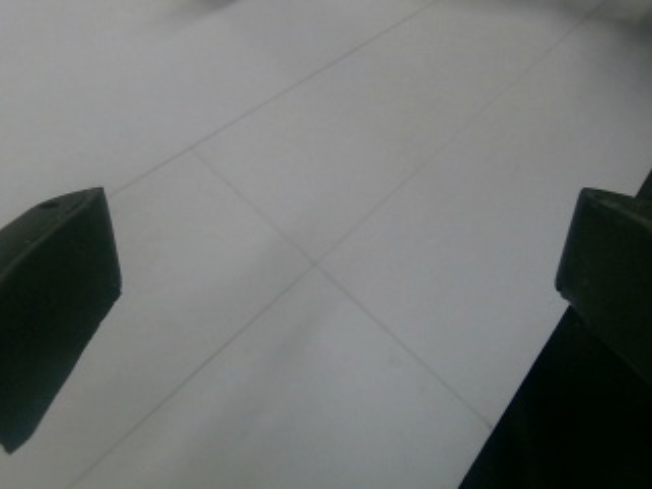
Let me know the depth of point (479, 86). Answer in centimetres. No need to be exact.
About 31 cm.
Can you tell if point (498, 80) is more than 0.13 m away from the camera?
Yep.
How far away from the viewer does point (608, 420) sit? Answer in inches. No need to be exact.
About 8 in.
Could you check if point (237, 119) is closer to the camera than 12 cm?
Nope.
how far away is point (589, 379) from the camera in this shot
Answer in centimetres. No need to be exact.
About 22 cm.
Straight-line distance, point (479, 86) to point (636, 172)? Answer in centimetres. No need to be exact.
About 12 cm.
